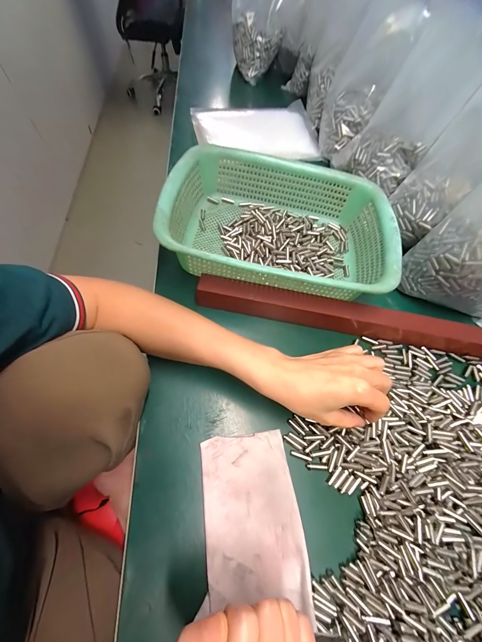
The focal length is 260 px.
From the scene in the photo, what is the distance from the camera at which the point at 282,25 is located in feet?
1.946

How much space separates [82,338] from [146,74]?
218.4 cm

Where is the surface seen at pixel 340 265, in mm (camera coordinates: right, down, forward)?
(149, -84, 388)

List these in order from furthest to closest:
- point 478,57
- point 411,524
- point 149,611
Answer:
point 478,57
point 411,524
point 149,611

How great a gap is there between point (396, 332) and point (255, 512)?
0.905 ft

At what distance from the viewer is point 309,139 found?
583 mm

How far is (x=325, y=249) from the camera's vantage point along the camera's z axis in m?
0.386

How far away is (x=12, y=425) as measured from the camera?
0.196 m

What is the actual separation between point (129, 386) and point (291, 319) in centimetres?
21.0

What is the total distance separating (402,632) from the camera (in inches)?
7.94

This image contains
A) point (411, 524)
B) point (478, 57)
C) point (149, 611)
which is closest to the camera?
point (149, 611)

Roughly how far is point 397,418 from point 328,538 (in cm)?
13.8

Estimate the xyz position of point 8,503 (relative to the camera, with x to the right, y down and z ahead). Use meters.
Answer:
(-0.201, 0.158, 0.224)

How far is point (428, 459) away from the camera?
0.269m

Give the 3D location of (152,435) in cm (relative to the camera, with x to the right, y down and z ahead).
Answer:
(-8.8, 11.4, 25.9)

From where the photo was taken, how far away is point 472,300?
33.6 centimetres

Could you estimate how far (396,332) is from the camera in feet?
1.140

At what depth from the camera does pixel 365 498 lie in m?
0.255

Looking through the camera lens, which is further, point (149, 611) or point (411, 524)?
point (411, 524)

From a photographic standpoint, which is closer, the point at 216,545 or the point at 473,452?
the point at 216,545

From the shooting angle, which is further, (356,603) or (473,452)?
(473,452)

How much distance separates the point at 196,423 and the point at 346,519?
17.0 centimetres

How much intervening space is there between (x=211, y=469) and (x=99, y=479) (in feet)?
0.915
